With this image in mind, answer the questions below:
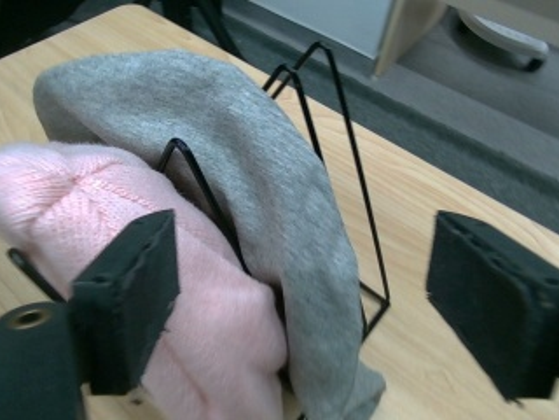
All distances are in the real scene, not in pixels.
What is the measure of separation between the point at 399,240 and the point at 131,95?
0.827ft

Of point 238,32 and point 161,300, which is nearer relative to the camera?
point 161,300

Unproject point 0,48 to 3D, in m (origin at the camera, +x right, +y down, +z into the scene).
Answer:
(-0.916, -0.531, 1.214)

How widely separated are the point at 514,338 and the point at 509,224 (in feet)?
1.07

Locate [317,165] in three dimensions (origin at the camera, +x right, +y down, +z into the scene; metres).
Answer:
(0.014, -0.017, 0.147)

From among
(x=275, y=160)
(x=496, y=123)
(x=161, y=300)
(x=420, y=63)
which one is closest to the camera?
(x=161, y=300)

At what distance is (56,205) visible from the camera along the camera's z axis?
3.85 inches

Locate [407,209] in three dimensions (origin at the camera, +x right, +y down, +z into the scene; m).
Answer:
(0.117, -0.001, 0.351)

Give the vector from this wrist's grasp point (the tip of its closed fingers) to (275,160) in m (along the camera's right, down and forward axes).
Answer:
(-0.008, -0.025, 0.028)

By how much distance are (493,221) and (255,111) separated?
294 millimetres

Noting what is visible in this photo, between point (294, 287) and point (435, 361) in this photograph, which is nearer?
point (294, 287)

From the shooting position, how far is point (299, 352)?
0.502ft

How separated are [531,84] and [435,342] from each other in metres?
1.56

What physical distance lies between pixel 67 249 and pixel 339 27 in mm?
1477

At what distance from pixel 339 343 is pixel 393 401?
0.14 m

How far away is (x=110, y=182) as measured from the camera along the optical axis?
0.365 feet

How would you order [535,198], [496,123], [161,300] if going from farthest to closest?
[496,123]
[535,198]
[161,300]

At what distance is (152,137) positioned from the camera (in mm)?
153

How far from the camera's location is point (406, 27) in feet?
4.52

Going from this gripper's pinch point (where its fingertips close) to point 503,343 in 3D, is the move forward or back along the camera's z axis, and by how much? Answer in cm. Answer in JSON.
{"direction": "back", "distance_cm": 4.1}

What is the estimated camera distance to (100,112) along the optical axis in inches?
6.14

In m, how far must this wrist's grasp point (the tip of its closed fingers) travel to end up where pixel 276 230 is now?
0.03

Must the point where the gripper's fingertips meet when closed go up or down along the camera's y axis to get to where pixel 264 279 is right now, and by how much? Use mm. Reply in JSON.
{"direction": "down", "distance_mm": 22}

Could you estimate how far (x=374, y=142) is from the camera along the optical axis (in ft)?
1.30

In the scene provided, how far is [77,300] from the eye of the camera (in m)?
0.06

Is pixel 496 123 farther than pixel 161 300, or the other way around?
pixel 496 123

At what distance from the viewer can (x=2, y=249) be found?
0.983ft
